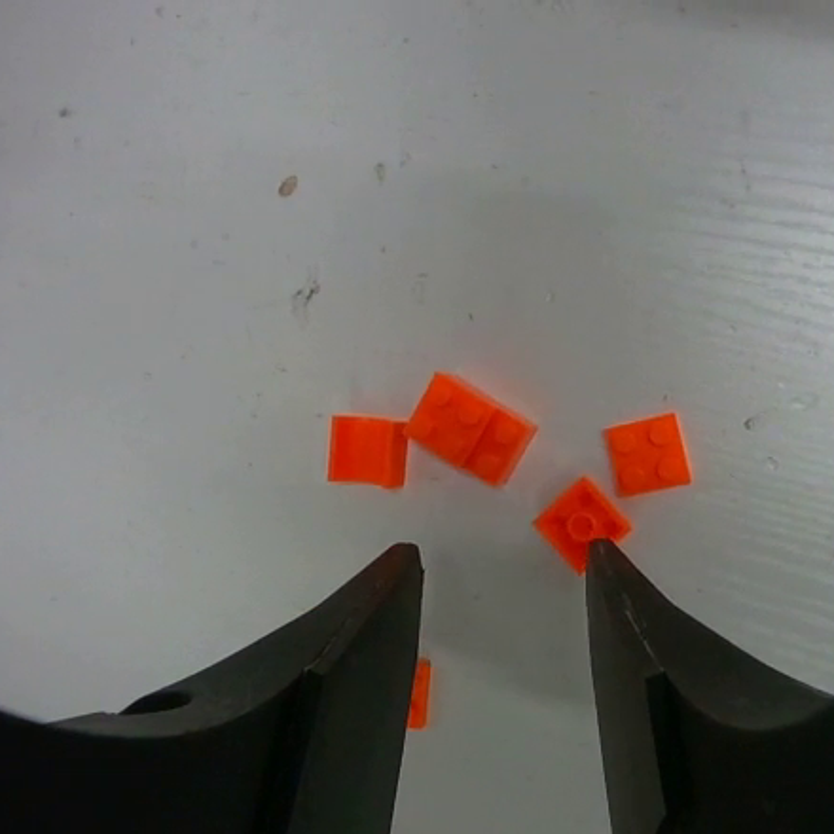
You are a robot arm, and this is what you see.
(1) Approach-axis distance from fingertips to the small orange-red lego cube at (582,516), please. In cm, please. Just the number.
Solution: 1.7
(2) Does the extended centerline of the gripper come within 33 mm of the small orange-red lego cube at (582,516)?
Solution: yes
